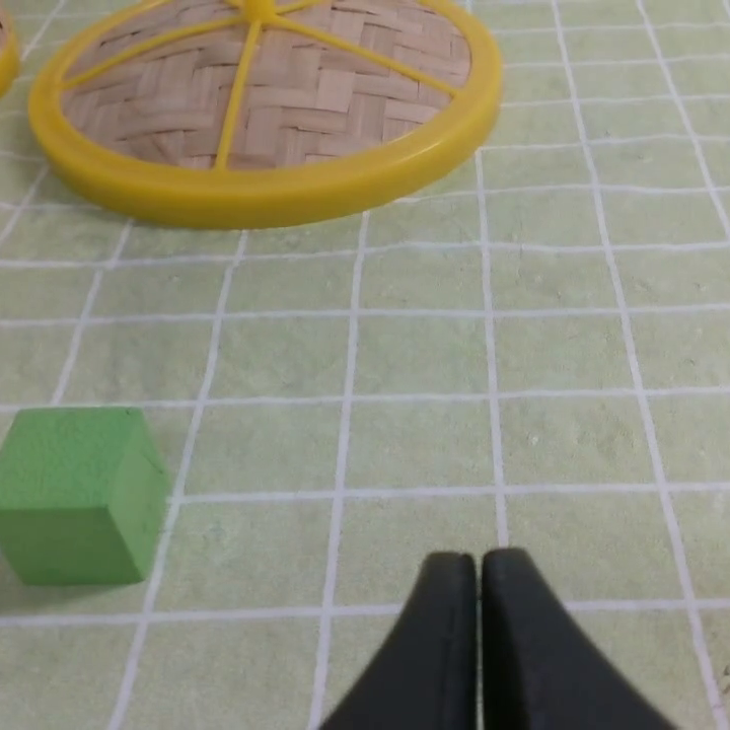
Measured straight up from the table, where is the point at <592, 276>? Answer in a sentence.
It's 0.0 centimetres up.

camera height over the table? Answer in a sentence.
It's 22.2 centimetres up.

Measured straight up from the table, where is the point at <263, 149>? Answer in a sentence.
Its height is 2.0 centimetres.

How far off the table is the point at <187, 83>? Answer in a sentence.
Its height is 2.8 centimetres.

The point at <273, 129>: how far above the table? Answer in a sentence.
It's 2.3 centimetres up.

